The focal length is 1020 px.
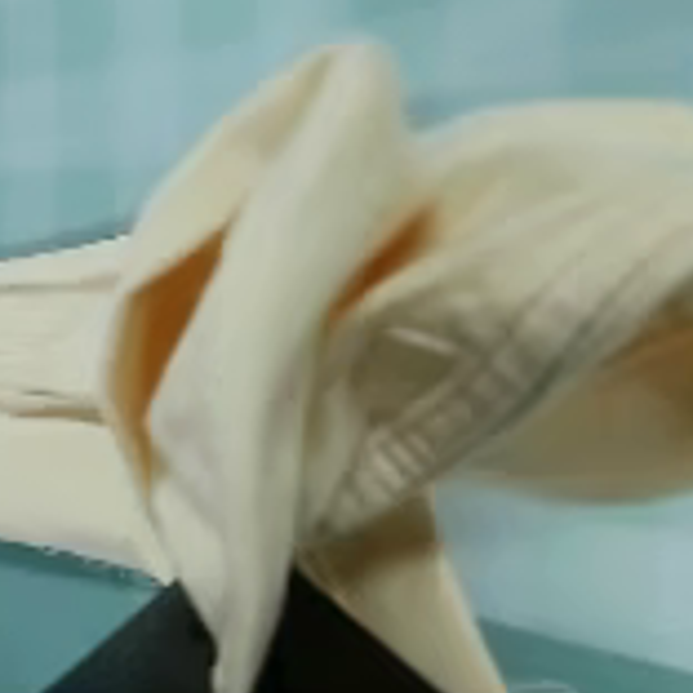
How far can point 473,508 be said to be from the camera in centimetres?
33.7

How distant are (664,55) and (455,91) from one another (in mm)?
63

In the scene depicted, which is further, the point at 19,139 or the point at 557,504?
the point at 19,139

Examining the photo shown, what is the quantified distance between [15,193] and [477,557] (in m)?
0.27

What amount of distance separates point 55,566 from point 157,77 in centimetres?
23.0

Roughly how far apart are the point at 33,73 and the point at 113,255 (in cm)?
9.6

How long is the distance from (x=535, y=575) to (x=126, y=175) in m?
0.23

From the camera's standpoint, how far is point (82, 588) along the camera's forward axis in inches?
18.02

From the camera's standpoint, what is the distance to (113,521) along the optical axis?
43.6 centimetres

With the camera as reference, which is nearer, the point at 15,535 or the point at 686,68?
the point at 686,68

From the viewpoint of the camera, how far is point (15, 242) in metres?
0.47

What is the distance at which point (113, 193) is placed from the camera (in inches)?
16.75

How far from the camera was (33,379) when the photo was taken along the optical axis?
45.7cm

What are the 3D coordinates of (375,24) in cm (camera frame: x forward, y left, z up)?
(34.1, -0.9, 10.5)

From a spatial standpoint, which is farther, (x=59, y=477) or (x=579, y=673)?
(x=59, y=477)

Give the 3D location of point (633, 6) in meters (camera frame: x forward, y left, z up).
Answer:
(0.293, -0.077, 0.092)

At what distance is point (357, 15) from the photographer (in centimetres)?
34.5

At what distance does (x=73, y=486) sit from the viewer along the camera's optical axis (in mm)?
449

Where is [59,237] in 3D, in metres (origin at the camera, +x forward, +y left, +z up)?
(0.448, 0.128, 0.049)

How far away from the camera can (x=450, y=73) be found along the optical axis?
327 mm

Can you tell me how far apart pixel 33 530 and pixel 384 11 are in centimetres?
28.2
